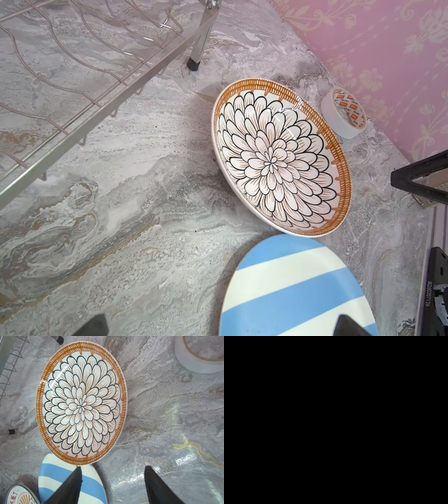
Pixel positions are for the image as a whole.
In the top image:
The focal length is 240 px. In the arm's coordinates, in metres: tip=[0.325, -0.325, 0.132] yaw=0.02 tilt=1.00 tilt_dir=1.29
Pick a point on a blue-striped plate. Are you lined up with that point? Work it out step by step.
Blue-striped plate: pixel (283, 315)
Where the gripper would land if lowered straight down: (156, 326)
Error right in the picture ~ 0.127 m
Error up in the picture ~ 0.007 m
Picture right, in the arm's axes = (cos(yaw), sin(yaw)) = (cos(0.02), sin(0.02)) = (1.000, 0.020)
Picture up, in the arm's axes = (-sin(yaw), cos(yaw)) = (-0.020, 1.000)
Move = error right * picture right + error up * picture up = 0.127 * (1.000, 0.020) + 0.007 * (-0.020, 1.000) = (0.127, 0.010) m
Target = tip + move = (0.325, -0.325) + (0.127, 0.010) = (0.452, -0.315) m
Distance to move = sqrt(0.127**2 + 0.010**2) = 0.127 m
Lined up (within 0.02 m)? 0.127 >= 0.02, so no
